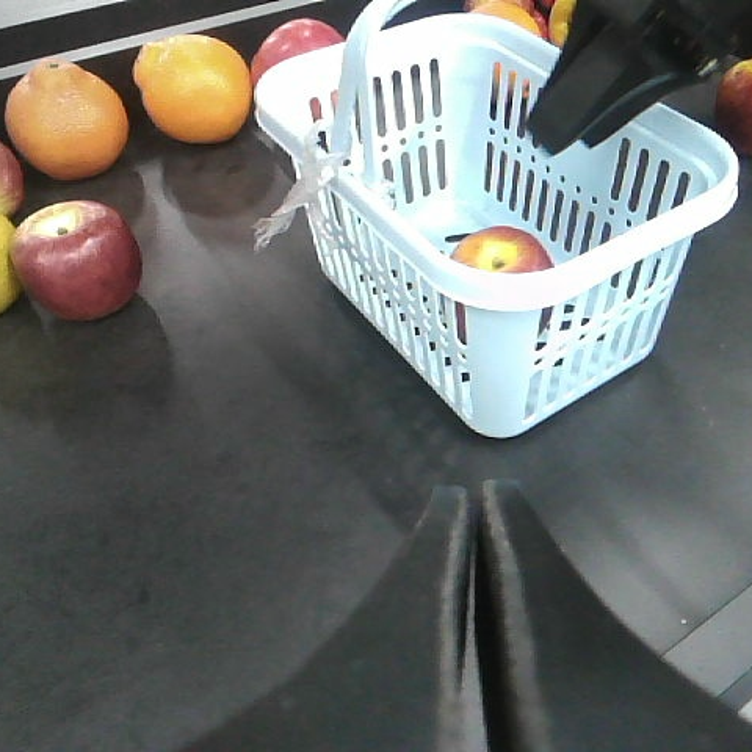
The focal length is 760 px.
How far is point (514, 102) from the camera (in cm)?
54.3
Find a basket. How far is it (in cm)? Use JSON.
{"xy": [423, 157], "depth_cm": 62.5}
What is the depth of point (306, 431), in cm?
48.1
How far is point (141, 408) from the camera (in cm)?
49.4
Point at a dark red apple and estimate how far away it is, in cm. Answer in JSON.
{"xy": [301, 35], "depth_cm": 67.2}
